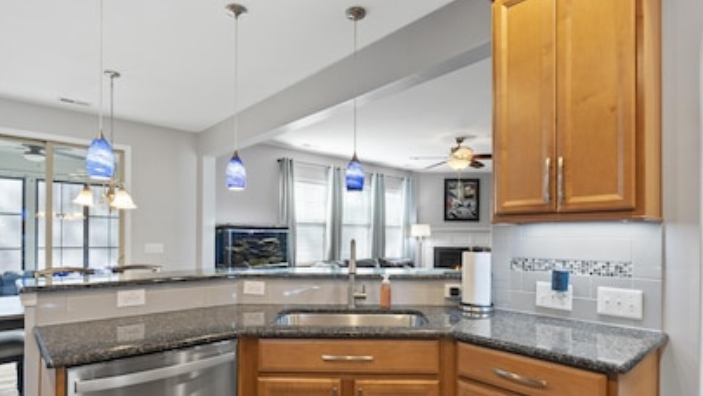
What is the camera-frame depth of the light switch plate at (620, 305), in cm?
187.1
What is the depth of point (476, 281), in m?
2.23
